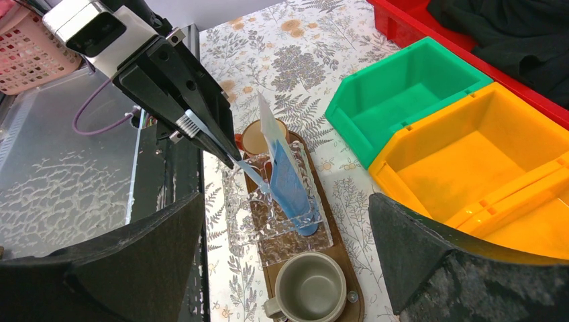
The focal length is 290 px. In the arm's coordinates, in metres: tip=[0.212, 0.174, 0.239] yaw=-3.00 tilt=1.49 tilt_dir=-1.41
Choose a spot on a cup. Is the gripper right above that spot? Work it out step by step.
Cup: pixel (311, 290)
Spot straight below the gripper: (331, 285)
Error right in the image: about -0.023 m
Error up in the image: about -0.003 m
Image right, in the arm's axes = (cos(yaw), sin(yaw)) = (cos(-3.00), sin(-3.00)) = (-0.990, -0.141)
Image up, in the arm's axes = (-sin(yaw), cos(yaw)) = (0.141, -0.990)
Move = error right * image right + error up * image up = -0.023 * (-0.990, -0.141) + (-0.003) * (0.141, -0.990) = (0.022, 0.006) m
Goal = tip + move = (0.212, 0.174) + (0.022, 0.006) = (0.234, 0.180) m
Length of the move = sqrt(0.022^2 + 0.006^2) = 0.023 m
Lined up (within 0.02 m)? 0.023 >= 0.02, so no
